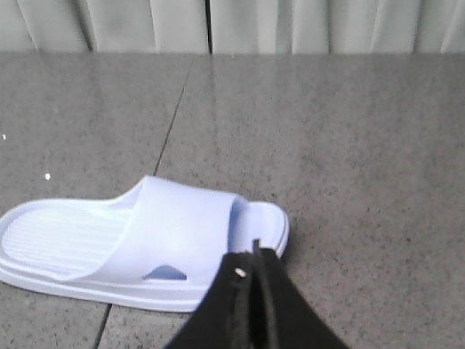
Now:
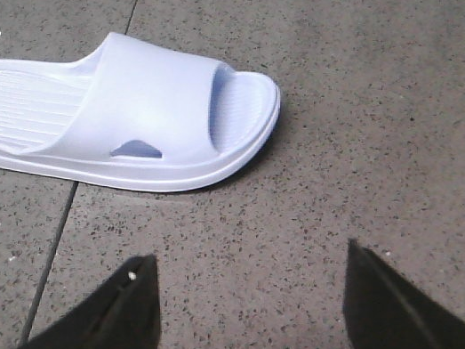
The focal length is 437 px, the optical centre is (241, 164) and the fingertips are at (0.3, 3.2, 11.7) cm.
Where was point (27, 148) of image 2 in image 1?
[71, 274]
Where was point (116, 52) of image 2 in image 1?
[150, 191]
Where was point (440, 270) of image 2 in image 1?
out of view
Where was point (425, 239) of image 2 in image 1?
out of view
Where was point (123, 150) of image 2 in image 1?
[153, 274]
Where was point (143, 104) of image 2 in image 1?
[172, 234]
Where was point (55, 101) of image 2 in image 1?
[96, 232]
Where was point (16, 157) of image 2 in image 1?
[61, 283]
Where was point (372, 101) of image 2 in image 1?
[372, 223]
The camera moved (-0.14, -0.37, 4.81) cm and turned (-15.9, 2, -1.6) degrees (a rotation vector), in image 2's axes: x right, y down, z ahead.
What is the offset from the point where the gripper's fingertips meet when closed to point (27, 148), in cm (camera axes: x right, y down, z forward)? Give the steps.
In image 1: (71, 274)
Lens distortion: small
With the camera's turn undone = (71, 274) rotated by (15.9, -2, 1.6) degrees = (57, 146)
Shift in x = 57 - 27 = 30 px
Pixels from centre = 57 - 241 = -184 px
Depth = (focal length × move right - pixels from centre × move ahead) / shift = (437 × (-0.14) - (-184) × 4.81) / 30 = (-61.18 - (-885.04)) / 30 = 823.86 / 30 = 27.5 cm
Right of the camera = (x - centre x) × depth / focal length = (27 - 241) × 27.5 / 437 = -13.5 cm
Down from the camera = (y - centre y) × depth / focal length = (148 - 164) × 27.5 / 437 = -1.0 cm
From the fingertips = (right, down, depth) - fingertips = (-13.5, -1.0, 27.5) - (0.3, 3.2, 11.7) = (-13.8, -4.2, 15.8) cm
If I closed now, would that point be between the fingertips? no
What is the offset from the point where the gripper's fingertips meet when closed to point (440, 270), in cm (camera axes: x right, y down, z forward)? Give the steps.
In image 1: out of view, so can't triangulate
Estimated depth ≈ 26.0 cm
Right of the camera ≈ 11.7 cm
Down from the camera ≈ 6.2 cm
From the fingertips = (right, down, depth) - fingertips = (11.7, 6.2, 26.0) - (0.3, 3.2, 11.7) = (11.4, 3.0, 14.3) cm
If I closed now, would that point be between the fingertips? no
